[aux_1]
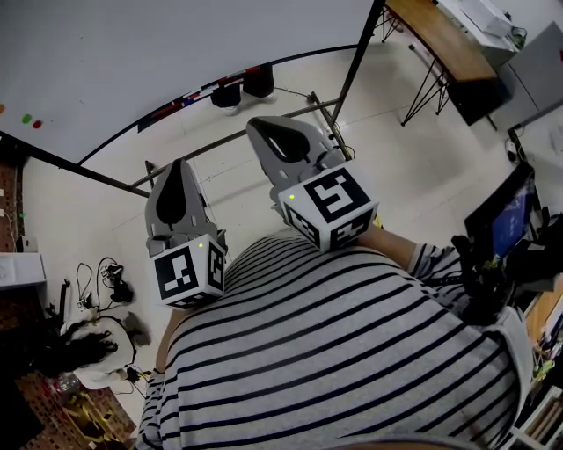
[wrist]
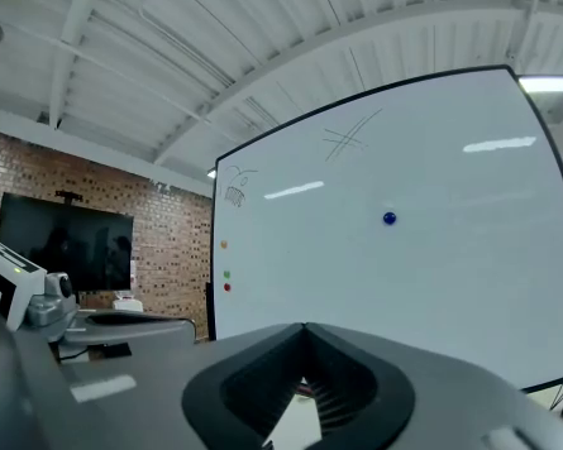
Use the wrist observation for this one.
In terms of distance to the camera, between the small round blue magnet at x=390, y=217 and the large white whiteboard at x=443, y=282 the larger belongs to the small round blue magnet.
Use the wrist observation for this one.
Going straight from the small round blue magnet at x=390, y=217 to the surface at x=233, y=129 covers 2.469m.
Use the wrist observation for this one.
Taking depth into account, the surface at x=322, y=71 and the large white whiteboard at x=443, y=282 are 2.082m apart.
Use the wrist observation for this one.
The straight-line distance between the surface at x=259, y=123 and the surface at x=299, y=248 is 2.228m.
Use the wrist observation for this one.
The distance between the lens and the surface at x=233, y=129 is 2.354m.
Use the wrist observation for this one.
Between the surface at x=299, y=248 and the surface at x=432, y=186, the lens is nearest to the surface at x=432, y=186.
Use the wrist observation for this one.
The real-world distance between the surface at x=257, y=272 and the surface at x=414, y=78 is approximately 0.803m.
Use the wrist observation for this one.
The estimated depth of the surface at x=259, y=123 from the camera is 2.281m.
